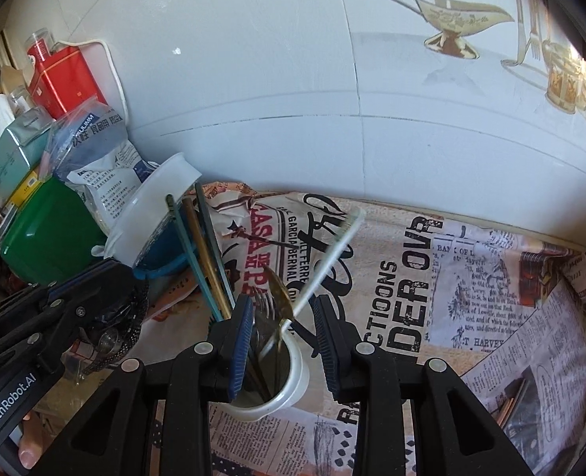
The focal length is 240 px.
**Question:** Ranking the printed cloth near (465, 297) and the cup near (293, 380) by distance from the camera, which comes out farther?
Options: the cup | the printed cloth
**Answer:** the printed cloth

**Question:** How far into the scene is the spot at pixel (77, 246), counting from the camera?
Options: 0.456 m | 0.183 m | 0.116 m | 0.289 m
**Answer:** 0.289 m

**Question:** depth from camera for the spot at pixel (238, 136)
Options: 0.311 m | 0.562 m
**Answer:** 0.311 m

**Question:** The spot at pixel (95, 330) — depth?
Options: 0.134 m | 0.069 m | 0.501 m | 0.259 m
**Answer:** 0.259 m

**Question:** Depth estimate for the spot at pixel (152, 290), please.
Options: 0.692 m | 1.473 m | 0.325 m | 3.136 m
**Answer:** 0.325 m

**Question:** From the camera, how far is the spot at pixel (164, 65)?
Options: 0.106 m | 0.232 m
**Answer:** 0.232 m

**Question:** How far is the spot at pixel (134, 267) from me, looking through this camera?
Options: 0.484 m | 0.291 m | 0.174 m
**Answer:** 0.291 m

